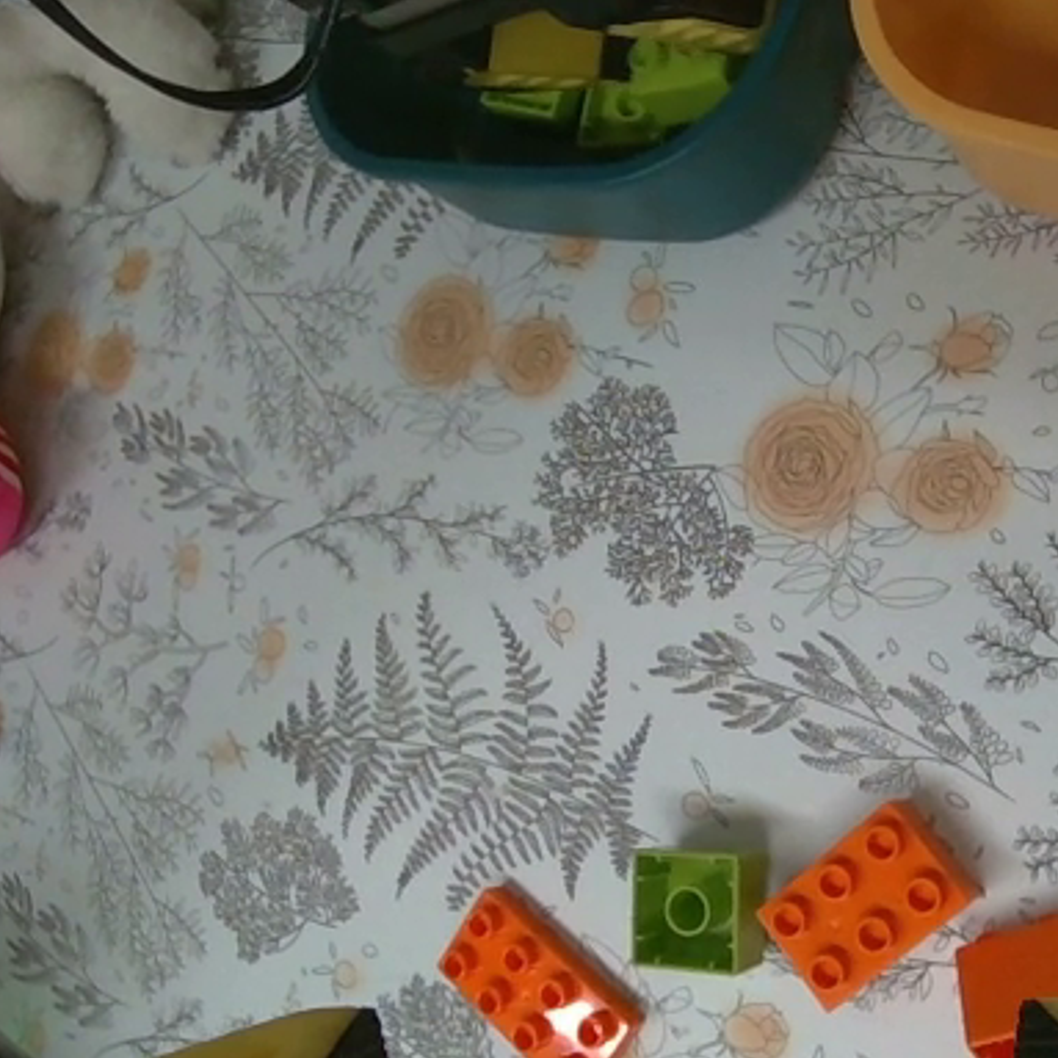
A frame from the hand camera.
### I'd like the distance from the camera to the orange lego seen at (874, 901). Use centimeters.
27.1

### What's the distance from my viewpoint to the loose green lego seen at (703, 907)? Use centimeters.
29.5

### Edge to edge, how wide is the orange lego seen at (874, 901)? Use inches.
1.2

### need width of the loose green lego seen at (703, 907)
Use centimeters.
3.5

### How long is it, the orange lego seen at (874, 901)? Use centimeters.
5.1

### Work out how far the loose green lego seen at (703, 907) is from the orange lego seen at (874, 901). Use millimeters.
50

